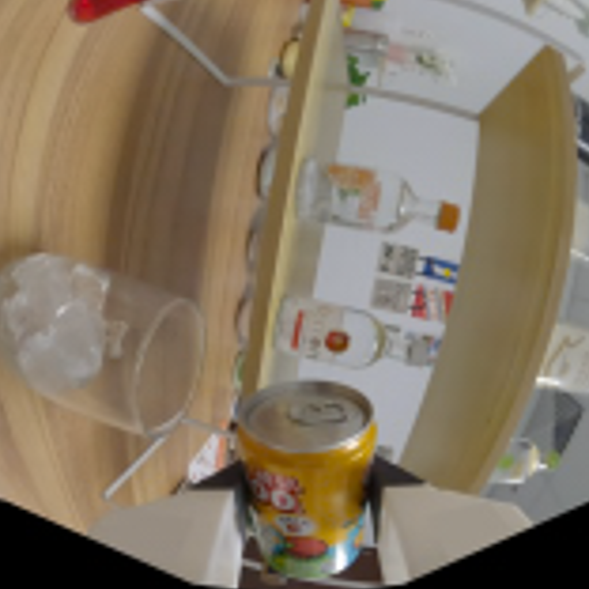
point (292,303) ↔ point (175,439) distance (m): 0.362
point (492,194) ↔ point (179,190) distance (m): 0.321
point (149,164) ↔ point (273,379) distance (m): 0.223
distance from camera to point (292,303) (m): 0.204
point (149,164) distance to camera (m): 0.270
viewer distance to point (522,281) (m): 0.185
